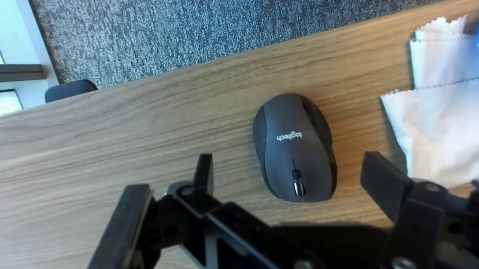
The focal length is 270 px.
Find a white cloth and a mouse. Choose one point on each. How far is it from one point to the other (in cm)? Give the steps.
White cloth: at (445, 130), depth ≈ 22.5 cm
Mouse: at (288, 149), depth ≈ 22.3 cm
Gap in the image plane ≈ 13.0 cm
Depth gap = 22.5 - 22.3 = 0.2 cm
Distance = sqrt(gap in the image plane^2 + depth gap^2) = sqrt(13.0^2 + 0.2^2) = 13.0 cm
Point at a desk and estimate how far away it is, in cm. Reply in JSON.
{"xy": [93, 142], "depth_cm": 30.0}
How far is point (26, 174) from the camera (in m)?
0.33
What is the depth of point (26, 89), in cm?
110.1
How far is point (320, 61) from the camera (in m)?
0.24
